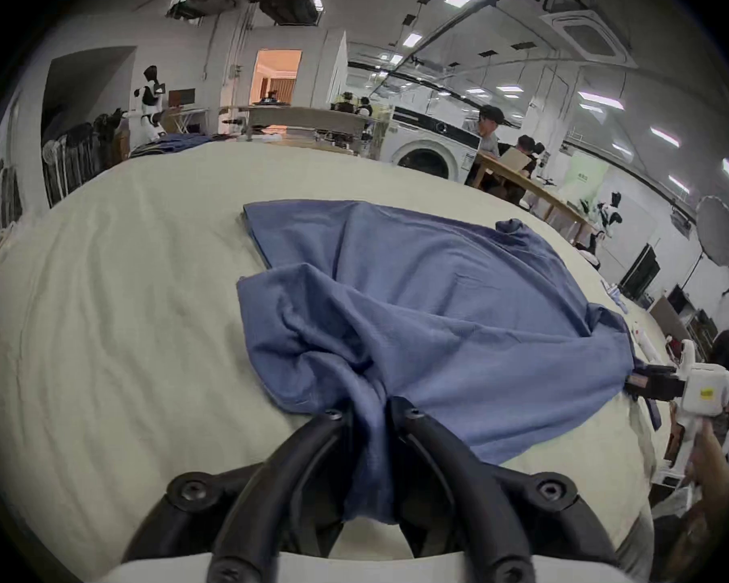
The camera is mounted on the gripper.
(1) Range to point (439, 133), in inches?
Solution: Approximately 43.1 in.
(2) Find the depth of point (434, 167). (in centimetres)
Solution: Approximately 127.5 cm.
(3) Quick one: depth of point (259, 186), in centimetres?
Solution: Approximately 33.7 cm.
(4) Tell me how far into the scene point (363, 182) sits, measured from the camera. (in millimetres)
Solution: Approximately 477 mm.
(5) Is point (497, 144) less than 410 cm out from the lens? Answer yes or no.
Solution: Yes.
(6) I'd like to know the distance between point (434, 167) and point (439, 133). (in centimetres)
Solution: Approximately 22.7 cm.
